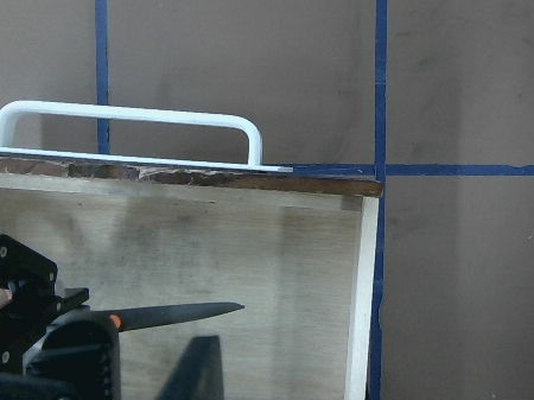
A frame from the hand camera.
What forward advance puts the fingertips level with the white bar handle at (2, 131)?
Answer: Approx. 199 millimetres.
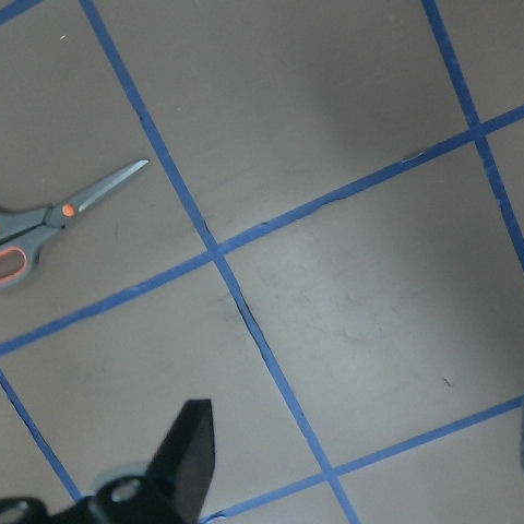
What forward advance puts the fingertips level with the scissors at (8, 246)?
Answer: Approx. 278 millimetres.
